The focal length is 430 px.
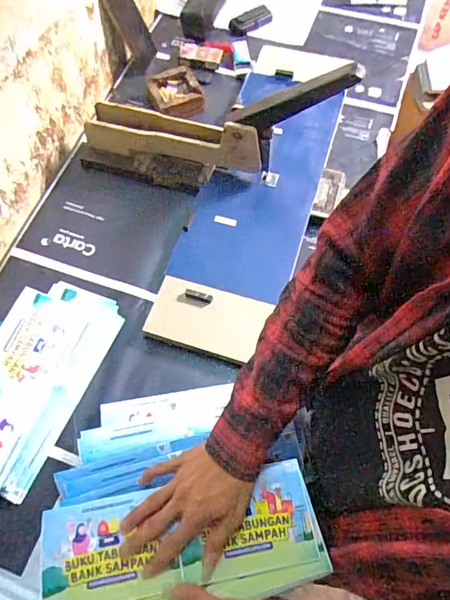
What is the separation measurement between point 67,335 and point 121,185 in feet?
1.08

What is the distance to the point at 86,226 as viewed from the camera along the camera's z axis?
2.651 ft

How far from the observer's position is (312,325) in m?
0.44

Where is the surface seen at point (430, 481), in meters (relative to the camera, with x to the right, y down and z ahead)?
(0.147, 0.130, 0.303)

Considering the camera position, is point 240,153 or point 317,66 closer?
point 240,153

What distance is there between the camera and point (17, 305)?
0.66 metres

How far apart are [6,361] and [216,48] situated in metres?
0.81

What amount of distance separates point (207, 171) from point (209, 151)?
46mm

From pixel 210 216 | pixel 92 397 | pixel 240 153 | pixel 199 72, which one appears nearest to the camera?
pixel 92 397

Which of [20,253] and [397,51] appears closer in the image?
[20,253]

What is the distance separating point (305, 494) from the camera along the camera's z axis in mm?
494

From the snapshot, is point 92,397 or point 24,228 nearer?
point 92,397

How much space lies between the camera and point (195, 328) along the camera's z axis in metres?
0.68

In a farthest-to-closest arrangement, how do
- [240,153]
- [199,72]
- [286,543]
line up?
[199,72]
[240,153]
[286,543]

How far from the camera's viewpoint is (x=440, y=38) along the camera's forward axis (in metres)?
1.76

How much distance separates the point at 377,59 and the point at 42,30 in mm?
730

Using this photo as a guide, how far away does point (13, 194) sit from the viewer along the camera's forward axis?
0.78 metres

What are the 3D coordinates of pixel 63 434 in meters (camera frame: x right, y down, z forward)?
(-0.246, 0.204, 0.647)

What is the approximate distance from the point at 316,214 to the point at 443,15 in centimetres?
156.9

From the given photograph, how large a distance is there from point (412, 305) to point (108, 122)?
2.247 feet

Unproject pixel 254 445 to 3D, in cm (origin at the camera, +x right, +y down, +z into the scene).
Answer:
(3.1, 15.3, 44.8)

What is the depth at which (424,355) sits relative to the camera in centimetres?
30.7

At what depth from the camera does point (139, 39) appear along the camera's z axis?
3.161 ft
